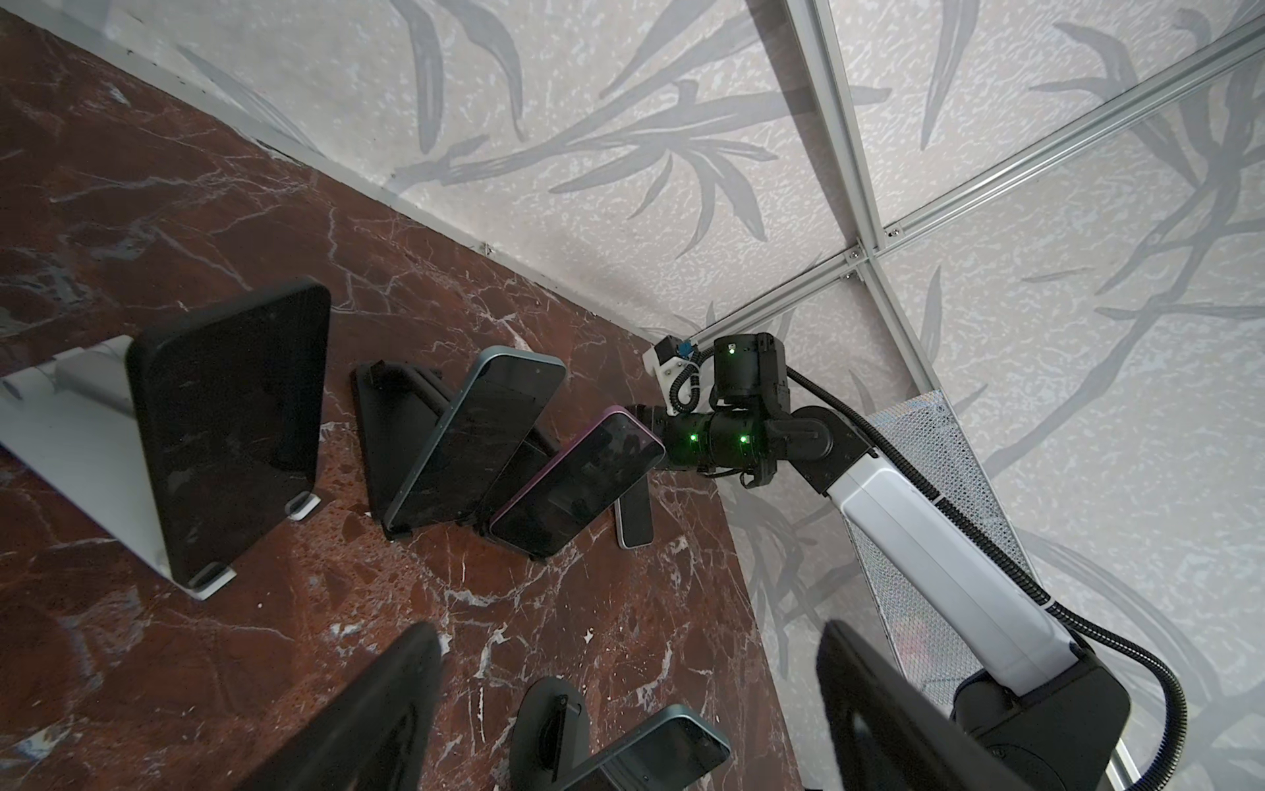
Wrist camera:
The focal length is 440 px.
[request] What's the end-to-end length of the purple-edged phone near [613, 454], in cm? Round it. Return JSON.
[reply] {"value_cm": 15}
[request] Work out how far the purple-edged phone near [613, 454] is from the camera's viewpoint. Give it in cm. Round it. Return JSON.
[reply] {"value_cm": 35}
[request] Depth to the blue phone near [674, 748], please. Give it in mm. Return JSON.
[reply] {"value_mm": 287}
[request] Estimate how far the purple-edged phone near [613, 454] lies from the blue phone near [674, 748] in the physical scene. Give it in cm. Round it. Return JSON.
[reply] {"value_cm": 19}
